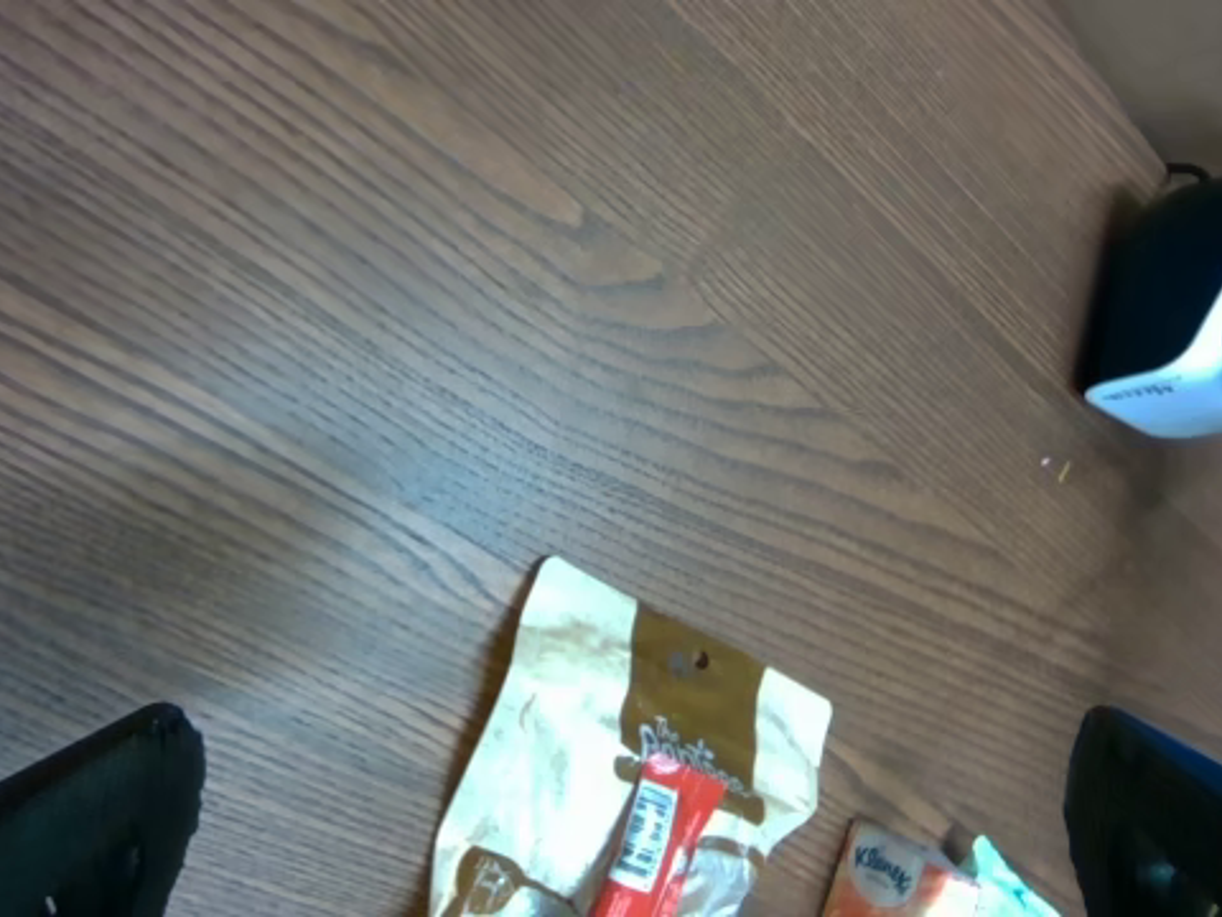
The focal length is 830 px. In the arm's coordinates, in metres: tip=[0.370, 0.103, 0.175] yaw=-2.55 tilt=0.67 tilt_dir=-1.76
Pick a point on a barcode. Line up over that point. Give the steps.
Barcode: pixel (635, 869)
Going straight down, the gripper lands at: (332, 564)
Offset right in the picture ≈ 0.089 m
Offset up in the picture ≈ -0.099 m
Picture right, in the arm's axes = (cos(yaw), sin(yaw)) = (cos(-2.55), sin(-2.55)) = (-0.830, -0.558)
Picture up, in the arm's axes = (-sin(yaw), cos(yaw)) = (0.558, -0.830)
Move = offset right × picture right + offset up × picture up = 0.089 × (-0.830, -0.558) + (-0.099) × (0.558, -0.830) = (-0.129, 0.033) m
Target = tip + move = (0.370, 0.103) + (-0.129, 0.033) = (0.241, 0.136) m
Length of the move = √((-0.129)² + 0.033²) = 0.133 m
Lined up before moving (within 0.02 m)? 0.133 ≥ 0.02, so no
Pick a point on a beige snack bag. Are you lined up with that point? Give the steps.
Beige snack bag: pixel (630, 689)
Going straight down, the gripper lands at: (332, 564)
Offset right in the picture ≈ 0.096 m
Offset up in the picture ≈ -0.045 m
Picture right, in the arm's axes = (cos(yaw), sin(yaw)) = (cos(-2.55), sin(-2.55)) = (-0.830, -0.558)
Picture up, in the arm's axes = (-sin(yaw), cos(yaw)) = (0.558, -0.830)
Move = offset right × picture right + offset up × picture up = 0.096 × (-0.830, -0.558) + (-0.045) × (0.558, -0.830) = (-0.105, -0.016) m
Target = tip + move = (0.370, 0.103) + (-0.105, -0.016) = (0.265, 0.087) m
Length of the move = √((-0.105)² + (-0.016)²) = 0.106 m
Lined up (within 0.02 m)? 0.106 ≥ 0.02, so no
